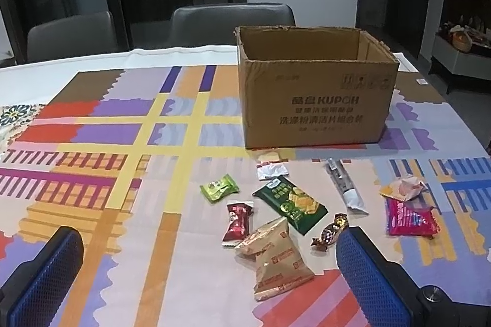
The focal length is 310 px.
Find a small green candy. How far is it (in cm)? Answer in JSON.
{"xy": [218, 188], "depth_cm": 40.9}
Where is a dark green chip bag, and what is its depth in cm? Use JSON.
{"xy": [292, 205], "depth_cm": 37.6}
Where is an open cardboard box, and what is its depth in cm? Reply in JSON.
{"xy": [316, 92], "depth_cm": 41.0}
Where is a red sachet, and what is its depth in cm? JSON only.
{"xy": [237, 223], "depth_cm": 35.2}
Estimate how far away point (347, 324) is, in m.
0.252
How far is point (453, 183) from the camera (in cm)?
37.4
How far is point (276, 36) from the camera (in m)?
0.505
